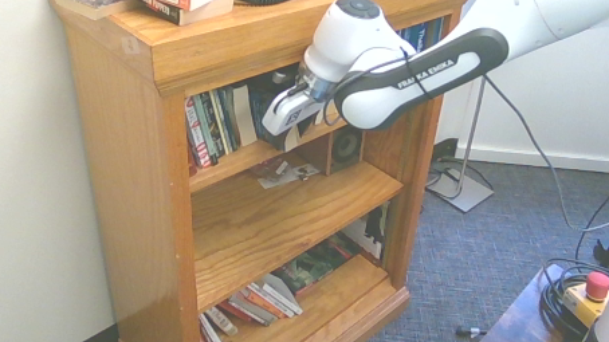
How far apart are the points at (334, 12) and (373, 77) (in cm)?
13.0
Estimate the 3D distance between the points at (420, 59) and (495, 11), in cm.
11.0
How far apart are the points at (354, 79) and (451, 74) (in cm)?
13.5
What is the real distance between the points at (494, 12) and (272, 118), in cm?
39.5
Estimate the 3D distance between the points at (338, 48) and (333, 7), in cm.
6.5
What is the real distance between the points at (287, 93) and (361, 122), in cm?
15.1
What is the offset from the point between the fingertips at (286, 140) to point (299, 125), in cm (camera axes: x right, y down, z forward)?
2.7, -3.0, -0.2
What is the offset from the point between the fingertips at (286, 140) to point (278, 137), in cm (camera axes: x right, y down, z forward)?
-1.6, -0.8, -4.8
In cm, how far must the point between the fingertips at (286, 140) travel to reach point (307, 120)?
6.3
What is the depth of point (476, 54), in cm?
68.0
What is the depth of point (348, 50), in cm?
83.4
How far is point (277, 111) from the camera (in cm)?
90.3
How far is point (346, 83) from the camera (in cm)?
77.7
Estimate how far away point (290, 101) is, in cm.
89.4
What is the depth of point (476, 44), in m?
0.675
